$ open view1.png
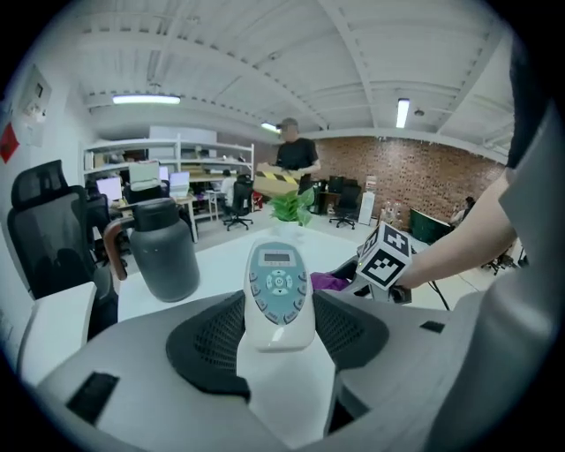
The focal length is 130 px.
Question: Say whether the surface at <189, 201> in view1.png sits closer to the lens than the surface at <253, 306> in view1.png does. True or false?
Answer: False

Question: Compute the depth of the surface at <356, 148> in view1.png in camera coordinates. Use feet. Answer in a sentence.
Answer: I'd estimate 11.4 feet.

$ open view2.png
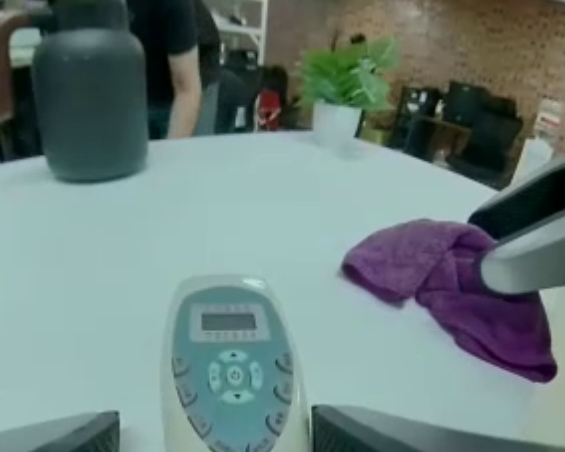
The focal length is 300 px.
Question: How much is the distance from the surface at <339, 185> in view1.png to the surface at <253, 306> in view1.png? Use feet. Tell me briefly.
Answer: 12.8 feet or so.

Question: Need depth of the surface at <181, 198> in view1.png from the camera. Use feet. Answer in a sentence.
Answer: I'd say 5.6 feet.

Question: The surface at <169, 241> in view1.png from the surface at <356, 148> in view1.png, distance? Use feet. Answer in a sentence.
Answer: It's about 15.6 feet.

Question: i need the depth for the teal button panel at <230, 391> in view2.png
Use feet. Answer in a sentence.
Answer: The teal button panel at <230, 391> in view2.png sits about 0.3 feet away.

